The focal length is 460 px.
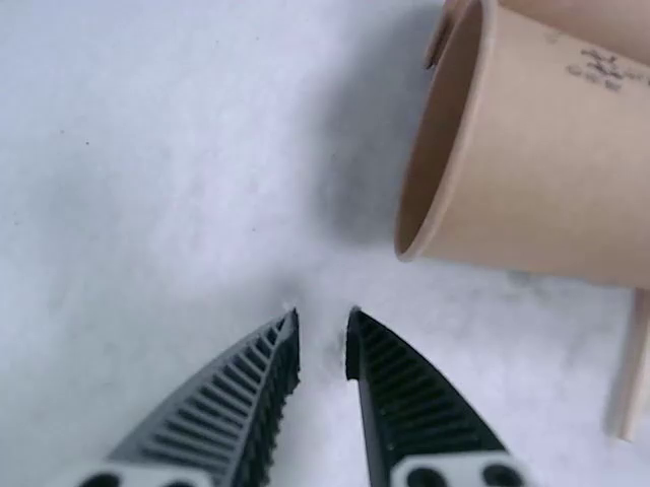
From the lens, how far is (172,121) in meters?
0.155

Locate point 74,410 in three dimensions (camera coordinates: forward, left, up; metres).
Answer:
(0.133, 0.069, -0.049)

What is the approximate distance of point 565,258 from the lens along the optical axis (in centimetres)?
10.5

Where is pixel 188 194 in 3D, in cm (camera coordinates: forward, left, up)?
(14.8, 4.0, 1.4)

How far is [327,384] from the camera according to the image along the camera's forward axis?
0.436 ft

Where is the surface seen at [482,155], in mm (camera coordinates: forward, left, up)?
(91, -33, 16)

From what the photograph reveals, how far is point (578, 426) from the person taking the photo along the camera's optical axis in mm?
129

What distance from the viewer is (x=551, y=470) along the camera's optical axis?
4.99 inches

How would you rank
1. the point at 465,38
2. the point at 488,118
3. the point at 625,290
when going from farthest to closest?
1. the point at 625,290
2. the point at 465,38
3. the point at 488,118

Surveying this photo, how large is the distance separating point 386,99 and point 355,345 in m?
0.085

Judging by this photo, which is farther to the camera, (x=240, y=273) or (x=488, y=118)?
(x=240, y=273)

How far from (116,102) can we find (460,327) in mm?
133

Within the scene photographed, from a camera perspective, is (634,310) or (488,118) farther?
(634,310)

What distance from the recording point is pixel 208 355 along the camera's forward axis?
0.135 m

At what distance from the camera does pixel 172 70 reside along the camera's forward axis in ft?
0.527

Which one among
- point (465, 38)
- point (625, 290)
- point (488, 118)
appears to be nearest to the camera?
point (488, 118)

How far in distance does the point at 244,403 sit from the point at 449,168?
0.064 meters

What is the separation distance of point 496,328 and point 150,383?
10.2 centimetres

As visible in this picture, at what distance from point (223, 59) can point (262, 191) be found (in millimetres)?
51

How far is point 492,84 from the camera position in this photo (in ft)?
0.292

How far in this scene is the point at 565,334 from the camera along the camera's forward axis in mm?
136

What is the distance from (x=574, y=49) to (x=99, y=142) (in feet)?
0.453

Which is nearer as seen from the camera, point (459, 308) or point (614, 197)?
point (614, 197)
